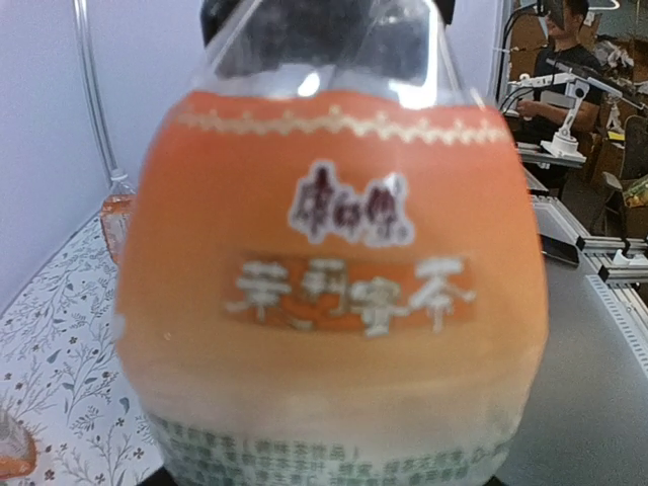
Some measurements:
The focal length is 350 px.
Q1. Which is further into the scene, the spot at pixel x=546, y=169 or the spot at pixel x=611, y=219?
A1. the spot at pixel x=611, y=219

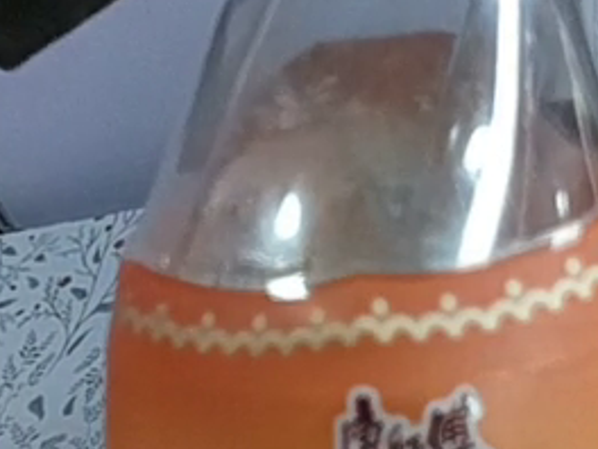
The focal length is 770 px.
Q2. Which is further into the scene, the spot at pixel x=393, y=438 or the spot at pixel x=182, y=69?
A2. the spot at pixel x=182, y=69

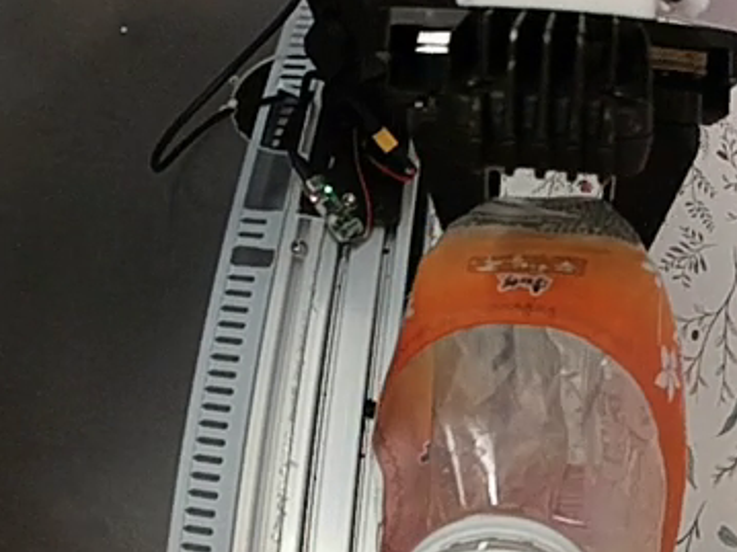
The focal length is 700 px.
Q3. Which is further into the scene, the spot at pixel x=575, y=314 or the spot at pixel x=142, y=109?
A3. the spot at pixel x=142, y=109

